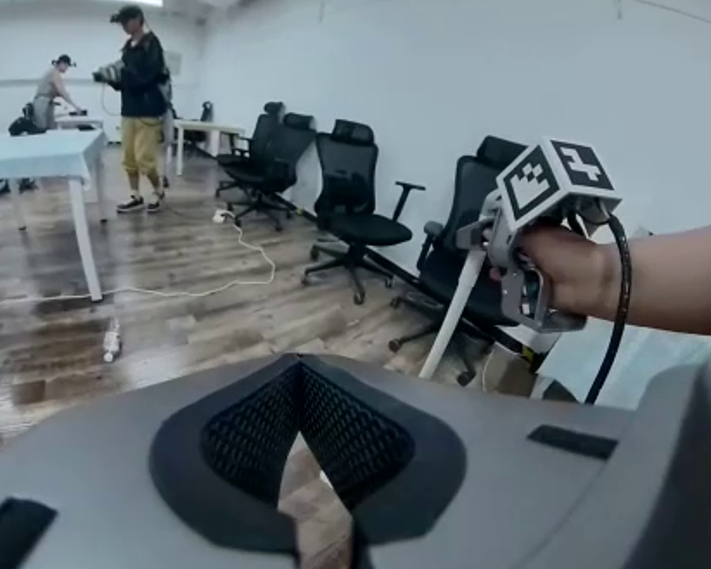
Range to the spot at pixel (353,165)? Approximately 1777 millimetres.
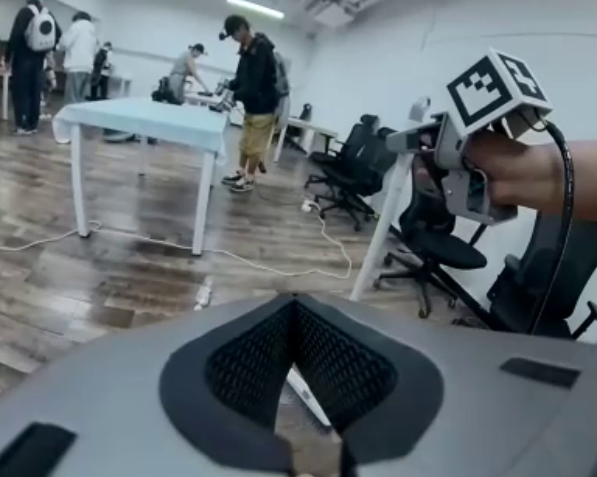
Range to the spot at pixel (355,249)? Approximately 2023 millimetres.
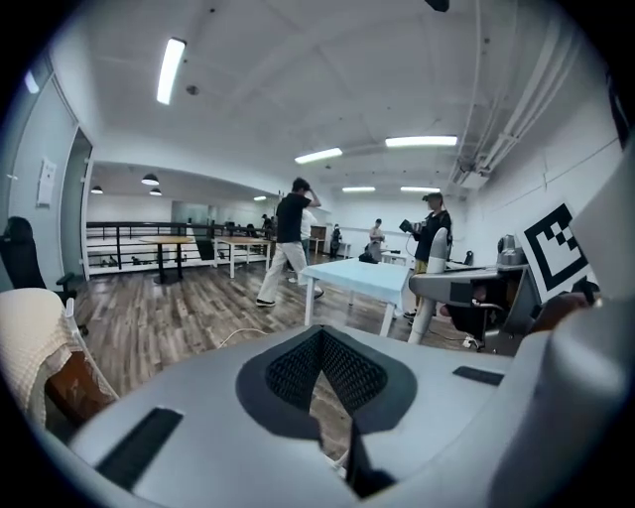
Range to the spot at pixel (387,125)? Approximately 2485 millimetres.
